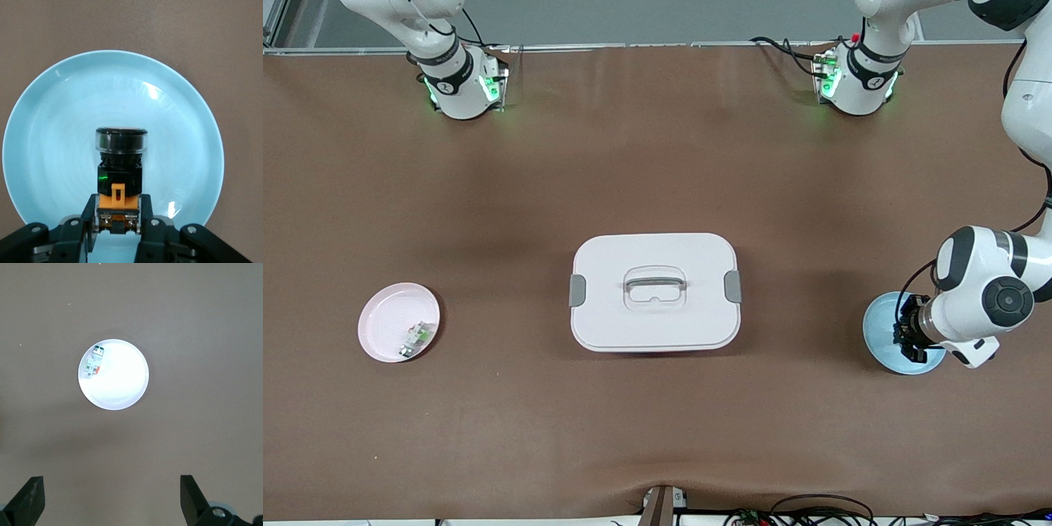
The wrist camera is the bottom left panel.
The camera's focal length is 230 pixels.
Work out how far the pink plate at (x=120, y=380) is from the camera's viewpoint. 0.618 meters
Please give distance of the pink plate at (x=120, y=380) from point (x=233, y=308). 0.352 meters
How much distance separates the camera from point (x=93, y=447)? 0.641 meters
